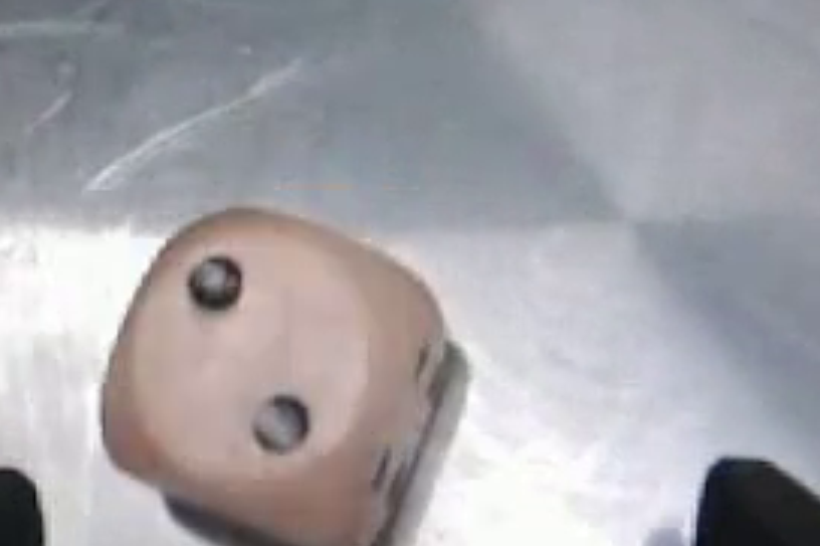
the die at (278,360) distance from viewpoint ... 146 mm.
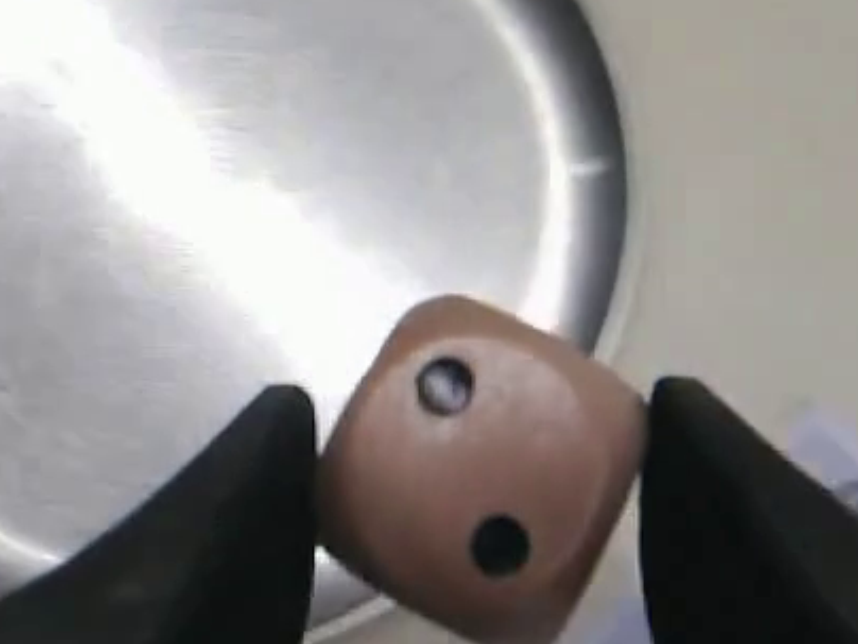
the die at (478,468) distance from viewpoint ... 105 mm.
